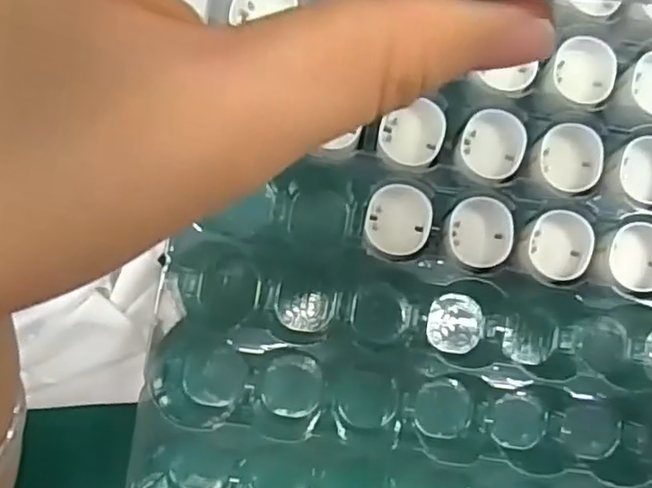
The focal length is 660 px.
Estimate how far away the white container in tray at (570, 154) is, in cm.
29.9
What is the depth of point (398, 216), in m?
0.287
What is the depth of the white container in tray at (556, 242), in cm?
29.8
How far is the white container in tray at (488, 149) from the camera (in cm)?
29.6
